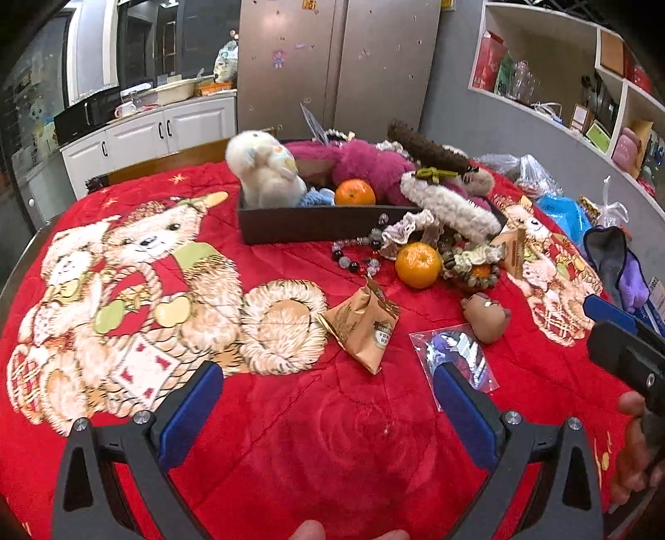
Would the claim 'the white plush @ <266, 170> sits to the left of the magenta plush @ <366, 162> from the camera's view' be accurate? yes
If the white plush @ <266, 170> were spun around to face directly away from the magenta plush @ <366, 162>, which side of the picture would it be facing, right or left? left
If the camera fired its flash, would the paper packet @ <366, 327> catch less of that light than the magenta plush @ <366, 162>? no
